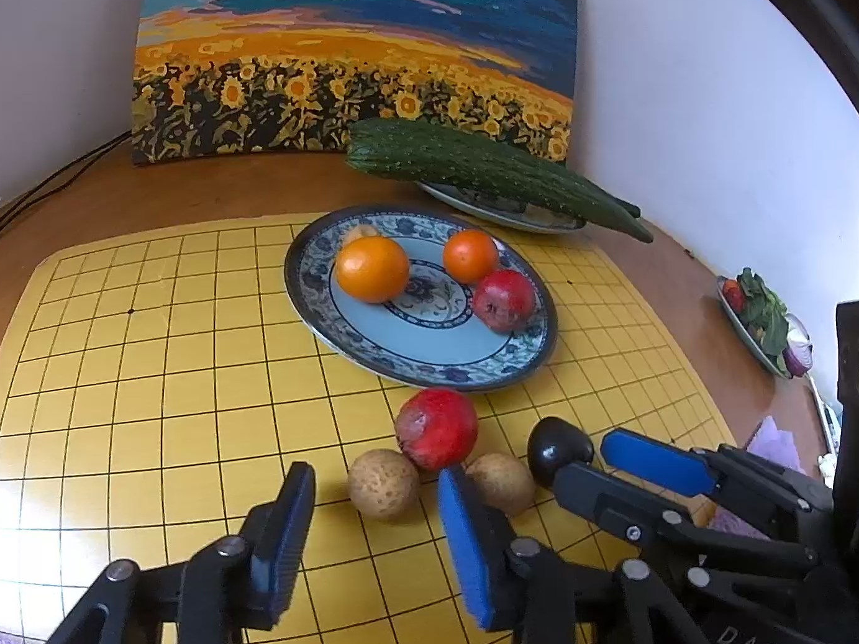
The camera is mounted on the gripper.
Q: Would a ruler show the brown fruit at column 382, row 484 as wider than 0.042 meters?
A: no
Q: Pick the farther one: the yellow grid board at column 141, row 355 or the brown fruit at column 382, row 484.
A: the yellow grid board
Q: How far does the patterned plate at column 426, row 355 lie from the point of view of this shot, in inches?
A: 6.9 inches
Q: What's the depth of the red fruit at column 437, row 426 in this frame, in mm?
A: 126 millimeters
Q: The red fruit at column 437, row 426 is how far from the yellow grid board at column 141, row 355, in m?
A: 0.136 meters
